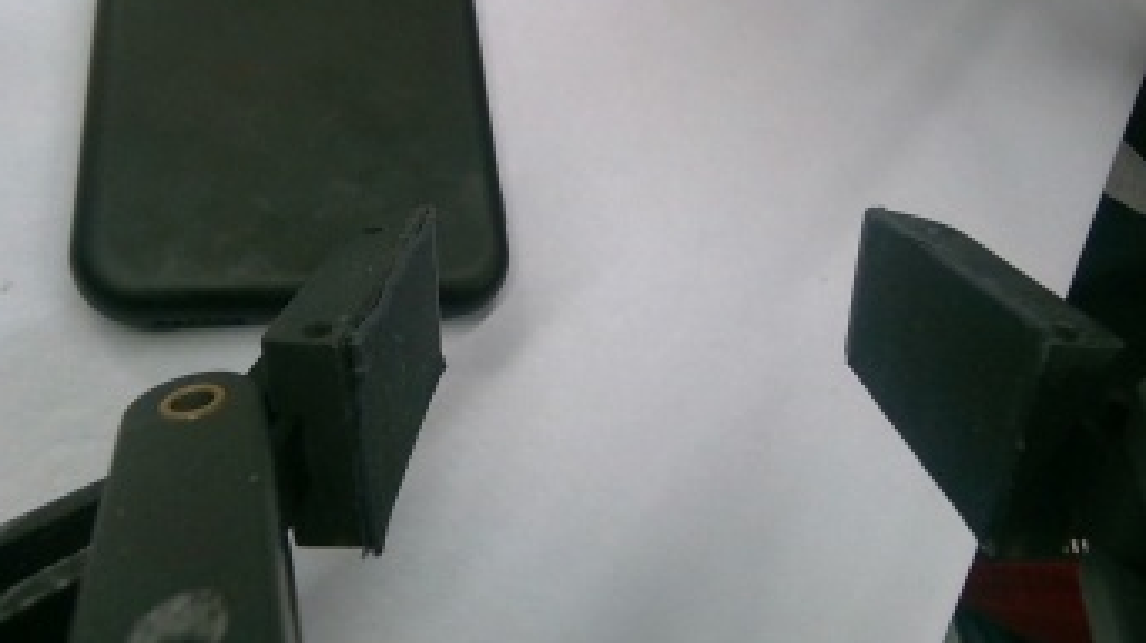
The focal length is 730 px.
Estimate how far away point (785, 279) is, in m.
0.189
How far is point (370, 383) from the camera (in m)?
0.073
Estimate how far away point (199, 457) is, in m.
0.060
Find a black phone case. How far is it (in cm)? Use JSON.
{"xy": [289, 112], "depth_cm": 14.4}
